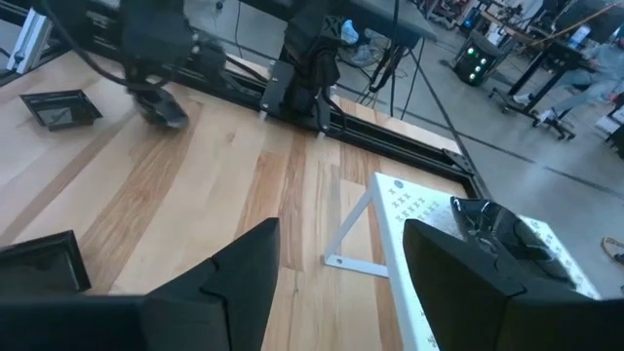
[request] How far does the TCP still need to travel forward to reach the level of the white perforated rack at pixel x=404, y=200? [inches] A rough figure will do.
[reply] 6 inches.
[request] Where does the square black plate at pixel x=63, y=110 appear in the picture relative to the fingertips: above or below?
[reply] Above.
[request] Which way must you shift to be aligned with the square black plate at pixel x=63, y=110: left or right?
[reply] Left.
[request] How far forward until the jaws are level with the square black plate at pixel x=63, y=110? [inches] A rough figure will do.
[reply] 11 inches.
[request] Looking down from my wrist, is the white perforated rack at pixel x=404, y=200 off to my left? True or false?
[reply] False.
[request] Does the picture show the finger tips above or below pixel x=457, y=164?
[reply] Below.
